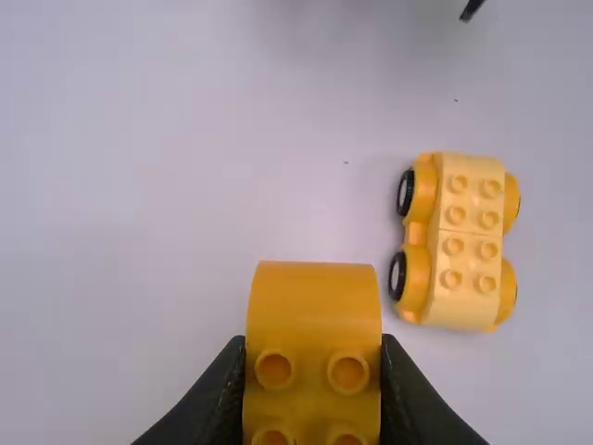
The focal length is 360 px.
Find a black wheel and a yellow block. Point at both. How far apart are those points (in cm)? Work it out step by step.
Black wheel: at (398, 266), depth ≈ 19.8 cm
Yellow block: at (313, 314), depth ≈ 8.6 cm
Gap across the image ≈ 5.0 cm
Depth gap = 19.8 - 8.6 = 11.2 cm
Straight-line distance = √(gap across the image² + depth gap²) = √(5.0² + 11.2²) = 12.3 cm
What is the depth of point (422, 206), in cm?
19.3
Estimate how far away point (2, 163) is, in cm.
23.2
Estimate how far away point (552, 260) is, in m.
0.215
